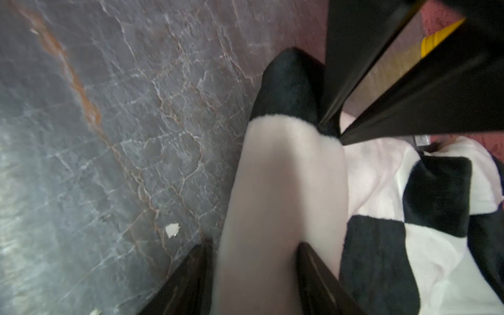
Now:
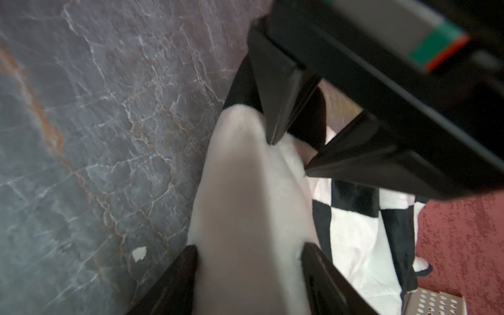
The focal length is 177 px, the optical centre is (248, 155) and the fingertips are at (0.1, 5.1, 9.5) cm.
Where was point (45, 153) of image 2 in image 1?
[86, 128]
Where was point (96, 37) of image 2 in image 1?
[126, 17]
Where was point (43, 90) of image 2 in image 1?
[82, 69]
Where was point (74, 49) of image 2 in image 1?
[107, 30]
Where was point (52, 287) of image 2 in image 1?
[95, 254]
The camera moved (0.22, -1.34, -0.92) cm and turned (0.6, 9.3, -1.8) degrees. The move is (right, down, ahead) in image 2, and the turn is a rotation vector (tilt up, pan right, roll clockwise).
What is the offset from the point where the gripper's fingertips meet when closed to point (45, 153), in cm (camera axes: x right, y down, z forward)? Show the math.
In image 1: (86, 128)
Lens distortion: small
Without the rotation = (86, 128) rotated by (-0.6, -9.3, 1.8) degrees = (25, 118)
Shift in y = 118 - 153 = -35 px
Pixels from centre = 118 - 155 = -37 px
Depth = (focal length · move down - pixels from centre · move ahead) / shift = (177 · (-1.34) - (-37) · (-0.92)) / (-35) = (-237.18 - 34.04) / (-35) = -271.22 / (-35) = 7.7 cm
Right of the camera = (x - centre x) · depth / focal length = (45 - 248) · 7.7 / 177 = -8.8 cm
Down from the camera = (y - centre y) · depth / focal length = (153 - 155) · 7.7 / 177 = -0.1 cm
Offset = (right, down, depth) - fingertips = (-8.8, -0.1, 7.7) - (0.1, 5.1, 9.5) = (-8.9, -5.2, -1.8) cm
Between the fingers? no
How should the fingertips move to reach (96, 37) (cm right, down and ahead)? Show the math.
In image 1: (126, 17)
Lens distortion: small
Without the rotation = (126, 17) rotated by (-0.6, -9.3, 1.8) degrees = (85, -4)
Shift in y = -4 - 37 = -41 px
Pixels from centre = -4 - 155 = -159 px
Depth = (focal length · move down - pixels from centre · move ahead) / shift = (177 · (-1.34) - (-159) · (-0.92)) / (-41) = (-237.18 - 146.28) / (-41) = -383.46 / (-41) = 9.4 cm
Right of the camera ≈ -8.2 cm
Down from the camera ≈ -5.8 cm
Offset = (right, down, depth) - fingertips = (-8.2, -5.8, 9.4) - (0.1, 5.1, 9.5) = (-8.3, -10.9, -0.1) cm
Between the fingers? no
